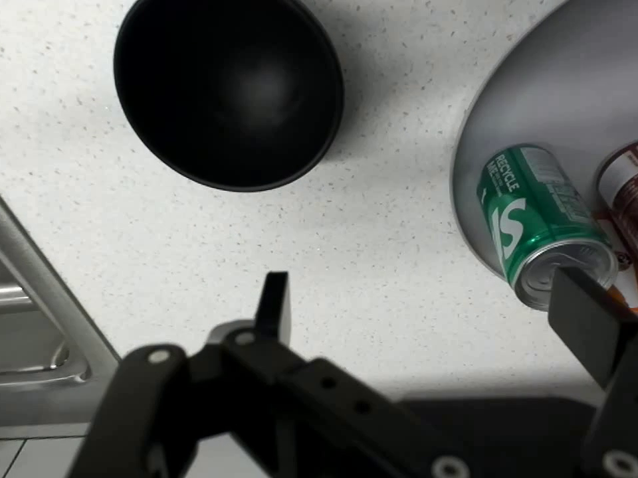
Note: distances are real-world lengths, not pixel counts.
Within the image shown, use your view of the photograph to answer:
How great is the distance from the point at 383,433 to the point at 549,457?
0.028 m

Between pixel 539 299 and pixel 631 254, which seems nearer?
pixel 539 299

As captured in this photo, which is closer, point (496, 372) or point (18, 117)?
point (18, 117)

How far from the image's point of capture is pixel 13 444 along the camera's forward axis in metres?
0.651

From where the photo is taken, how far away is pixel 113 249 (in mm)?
422

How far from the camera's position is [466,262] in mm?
401

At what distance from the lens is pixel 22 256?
43.8cm

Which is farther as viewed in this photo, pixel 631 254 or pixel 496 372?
pixel 496 372

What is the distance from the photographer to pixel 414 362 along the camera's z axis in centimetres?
49.0

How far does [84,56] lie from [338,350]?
1.097 feet

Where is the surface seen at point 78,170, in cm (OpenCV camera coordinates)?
(-18.2, -5.2, 37.2)

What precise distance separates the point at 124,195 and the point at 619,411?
1.218 feet

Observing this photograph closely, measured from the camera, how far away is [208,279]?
0.436 meters

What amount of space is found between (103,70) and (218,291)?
208mm

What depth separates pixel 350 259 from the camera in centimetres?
40.9

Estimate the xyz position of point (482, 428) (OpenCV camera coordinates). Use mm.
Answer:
(29, 34, 86)

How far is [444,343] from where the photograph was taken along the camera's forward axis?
46.7 centimetres

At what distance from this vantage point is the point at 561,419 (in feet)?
0.285

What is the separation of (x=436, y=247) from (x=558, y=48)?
0.169 meters

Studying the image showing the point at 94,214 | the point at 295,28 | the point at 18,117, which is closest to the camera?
the point at 295,28

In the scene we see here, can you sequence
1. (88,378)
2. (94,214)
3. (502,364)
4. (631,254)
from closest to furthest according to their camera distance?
(631,254) < (94,214) < (502,364) < (88,378)

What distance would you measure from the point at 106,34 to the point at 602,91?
0.313m

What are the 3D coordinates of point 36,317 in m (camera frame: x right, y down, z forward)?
(-0.357, 0.099, 0.624)
